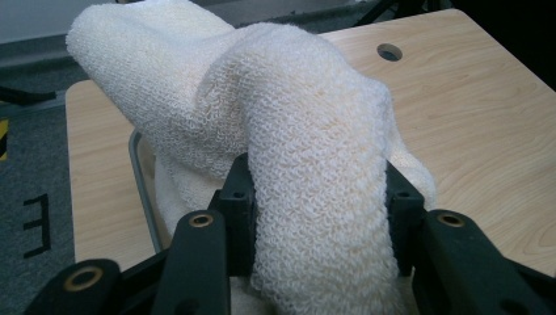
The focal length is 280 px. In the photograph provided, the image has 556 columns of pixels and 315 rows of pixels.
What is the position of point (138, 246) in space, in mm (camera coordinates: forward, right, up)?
(321, -157, -101)

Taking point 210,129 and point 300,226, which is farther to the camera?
point 210,129

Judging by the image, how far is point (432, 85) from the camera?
1.640 ft

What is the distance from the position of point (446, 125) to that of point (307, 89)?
17.94 inches

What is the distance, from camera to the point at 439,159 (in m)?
0.419

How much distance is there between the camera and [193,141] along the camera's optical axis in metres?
0.108

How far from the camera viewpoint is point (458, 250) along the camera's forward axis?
0.061 m

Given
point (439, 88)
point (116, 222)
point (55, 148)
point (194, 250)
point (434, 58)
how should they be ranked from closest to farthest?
point (194, 250) < point (116, 222) < point (439, 88) < point (434, 58) < point (55, 148)

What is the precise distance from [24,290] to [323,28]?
161.2cm

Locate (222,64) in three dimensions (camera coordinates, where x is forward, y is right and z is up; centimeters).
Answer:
(9.3, -1.8, 3.0)

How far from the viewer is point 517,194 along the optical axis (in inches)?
15.72

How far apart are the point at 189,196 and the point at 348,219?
8.2cm

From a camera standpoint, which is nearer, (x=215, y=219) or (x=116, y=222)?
(x=215, y=219)

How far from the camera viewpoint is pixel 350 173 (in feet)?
0.256

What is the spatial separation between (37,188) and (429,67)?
121.0 centimetres

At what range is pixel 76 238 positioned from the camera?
0.319 m

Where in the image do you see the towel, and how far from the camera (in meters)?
[308,190], 0.078 meters

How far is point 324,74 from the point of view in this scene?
88mm
